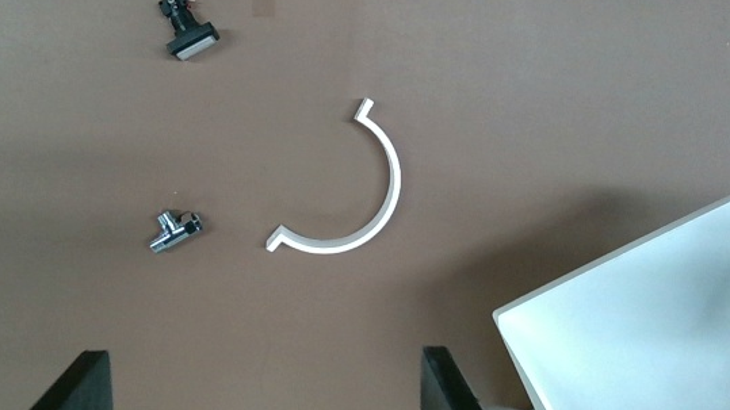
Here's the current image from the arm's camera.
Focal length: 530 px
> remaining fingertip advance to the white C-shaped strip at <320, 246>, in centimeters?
About 40 cm
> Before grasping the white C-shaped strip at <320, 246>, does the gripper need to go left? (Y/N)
N
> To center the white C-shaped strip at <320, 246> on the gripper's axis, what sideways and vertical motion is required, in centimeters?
3 cm to the right, 7 cm down
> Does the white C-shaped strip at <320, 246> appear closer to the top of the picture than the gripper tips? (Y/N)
Y
